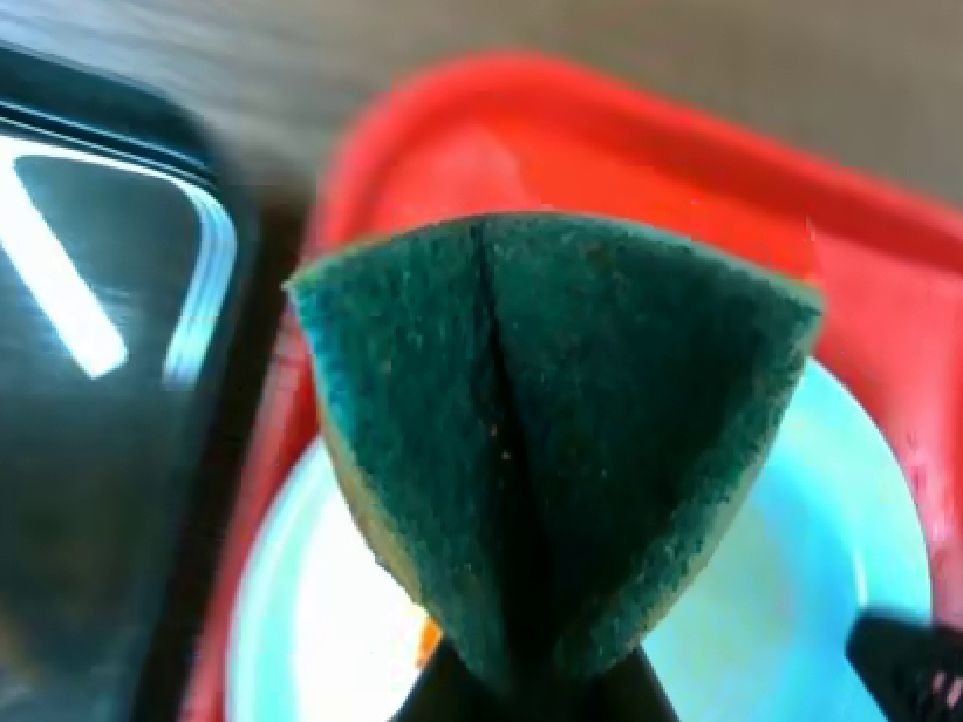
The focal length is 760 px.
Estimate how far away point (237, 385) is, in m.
0.191
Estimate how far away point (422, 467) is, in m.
0.073
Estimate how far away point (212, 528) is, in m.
0.191
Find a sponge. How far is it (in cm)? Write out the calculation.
Pixel: (558, 355)
Opposite edges: (371, 542), (714, 251)
Apparent size = sqrt((714 - 371)**2 + (542 - 251)**2) = 450 px
Actual size ~ 4.6 cm
Depth = focal length * actual size / apparent size = 760 * 4.6 / 450 = 7.8 cm
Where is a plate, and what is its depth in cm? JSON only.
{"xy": [818, 559], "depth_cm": 22.6}
